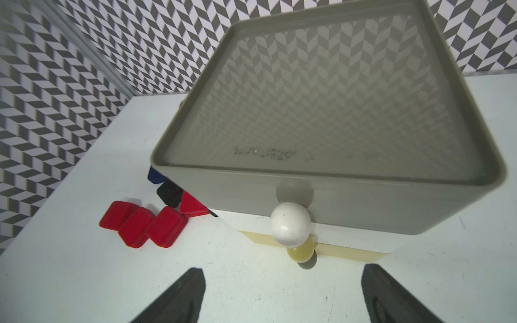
**A laser rangefinder at the camera fires one pulse that strikes both the white knob near (291, 224) and the yellow knob near (300, 252). Does the reflection off the white knob near (291, 224) come back later?**
no

**With only the camera's flash as light, would the white knob near (291, 224) receive more flash light than the yellow knob near (300, 252)?**
yes

